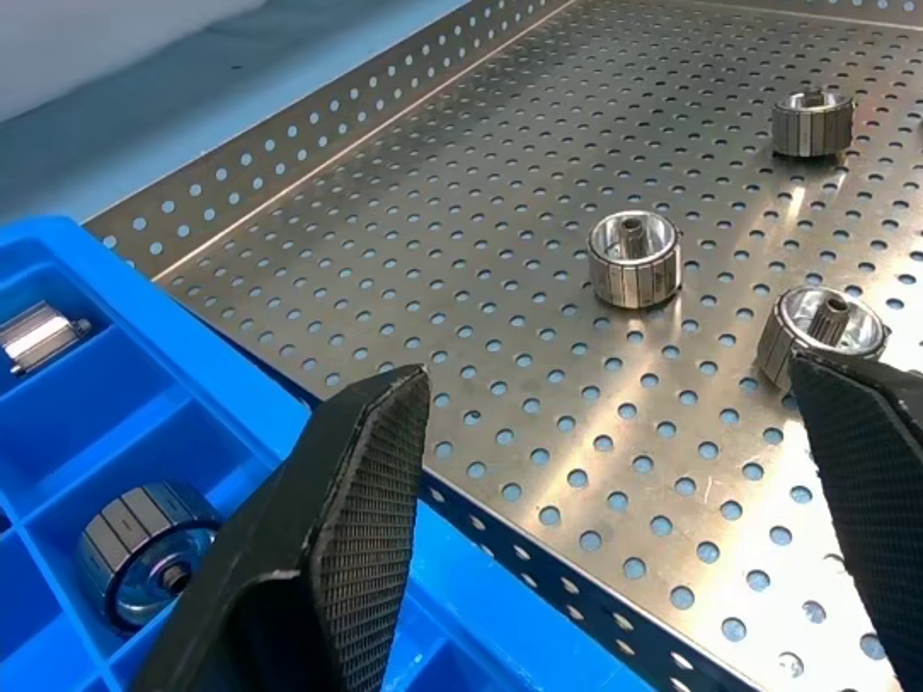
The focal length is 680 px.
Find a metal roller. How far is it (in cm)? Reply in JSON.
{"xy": [634, 244], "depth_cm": 27.9}
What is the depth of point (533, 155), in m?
0.37
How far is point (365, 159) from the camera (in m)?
0.39
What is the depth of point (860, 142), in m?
0.34
